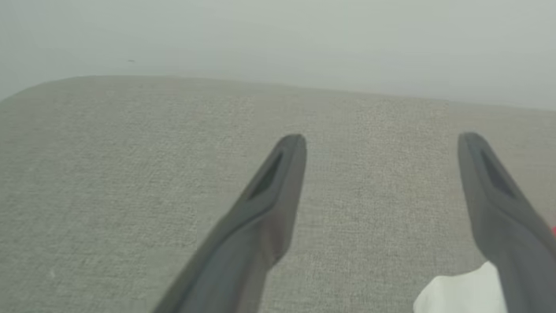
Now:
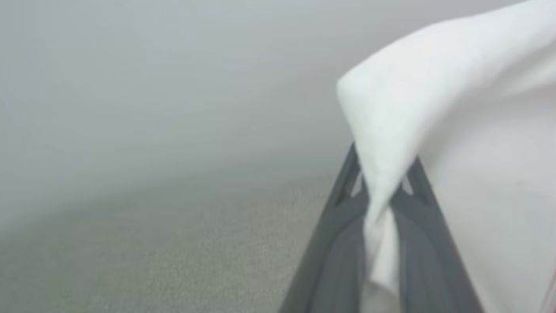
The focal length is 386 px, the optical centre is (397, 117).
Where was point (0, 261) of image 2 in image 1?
[110, 83]
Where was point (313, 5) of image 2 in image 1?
out of view
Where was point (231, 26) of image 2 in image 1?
out of view
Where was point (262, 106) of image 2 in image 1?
[334, 33]
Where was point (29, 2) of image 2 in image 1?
out of view
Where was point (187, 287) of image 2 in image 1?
[257, 118]
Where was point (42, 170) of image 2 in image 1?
[145, 55]
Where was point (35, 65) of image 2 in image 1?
out of view
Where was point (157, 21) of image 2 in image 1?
out of view
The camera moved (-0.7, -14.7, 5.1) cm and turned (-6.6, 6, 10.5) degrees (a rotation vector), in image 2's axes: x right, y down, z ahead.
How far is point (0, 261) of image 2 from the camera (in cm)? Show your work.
Match in image 1: (110, 83)
Lens distortion: too large to triangulate
Depth ≈ 31.9 cm
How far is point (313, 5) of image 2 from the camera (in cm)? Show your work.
Match in image 1: out of view, so can't triangulate
Depth ≈ 42.2 cm
